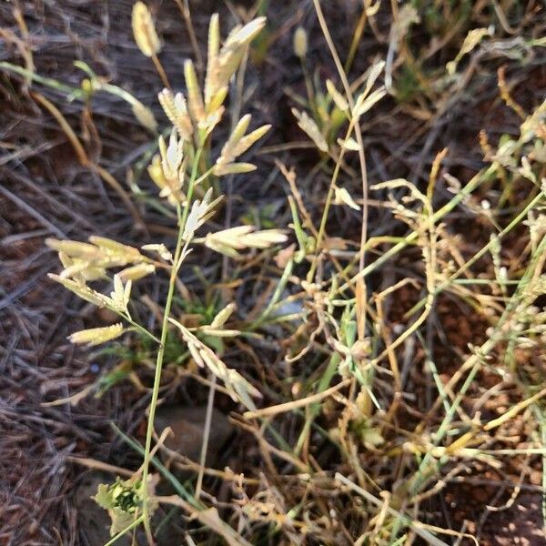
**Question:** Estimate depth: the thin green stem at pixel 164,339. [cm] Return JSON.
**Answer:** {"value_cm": 16.3}

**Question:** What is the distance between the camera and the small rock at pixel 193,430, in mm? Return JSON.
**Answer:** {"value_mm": 216}

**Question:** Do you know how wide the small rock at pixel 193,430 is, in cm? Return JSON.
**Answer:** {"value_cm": 1.7}

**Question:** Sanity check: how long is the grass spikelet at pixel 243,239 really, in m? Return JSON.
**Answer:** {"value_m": 0.013}

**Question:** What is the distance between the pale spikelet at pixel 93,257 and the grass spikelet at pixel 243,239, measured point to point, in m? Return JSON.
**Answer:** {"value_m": 0.024}

